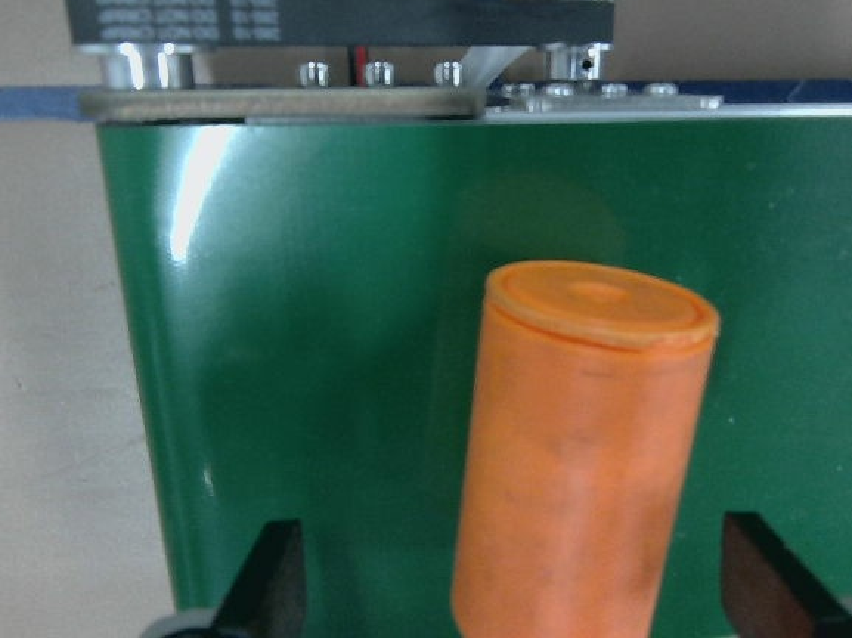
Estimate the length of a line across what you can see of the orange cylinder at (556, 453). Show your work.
True span ~ 4.5 cm
Opposite edges: (468, 443), (685, 468)
Span in the image = sqrt((685 - 468)**2 + (468 - 443)**2) = 218 px
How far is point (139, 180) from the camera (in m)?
0.137
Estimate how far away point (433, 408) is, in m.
0.162
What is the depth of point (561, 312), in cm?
12.7
